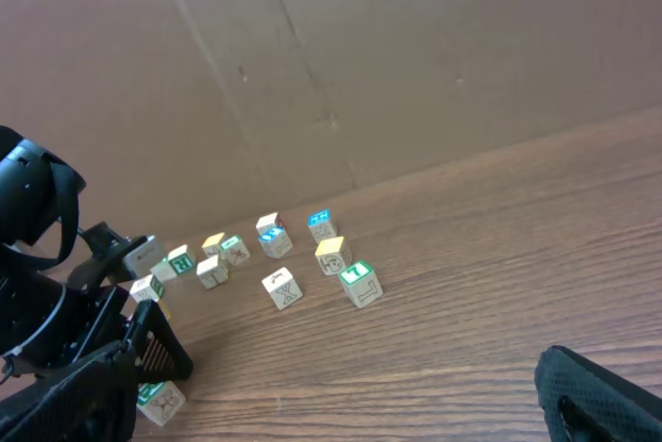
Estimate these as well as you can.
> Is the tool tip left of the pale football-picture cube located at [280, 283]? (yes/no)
No.
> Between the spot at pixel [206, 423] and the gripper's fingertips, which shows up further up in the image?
In the image, the gripper's fingertips appear further up.
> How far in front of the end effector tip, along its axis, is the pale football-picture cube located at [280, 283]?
Ignoring sideways offset, the pale football-picture cube located at [280, 283] is ahead of the fingertips along the approach axis by 11.5 inches.
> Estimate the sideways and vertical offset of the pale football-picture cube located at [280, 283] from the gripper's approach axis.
To line the gripper up with the pale football-picture cube located at [280, 283] in its own frame, it should move 3.0 inches left and 6.7 inches down.
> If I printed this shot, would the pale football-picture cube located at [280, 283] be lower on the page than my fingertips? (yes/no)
No.
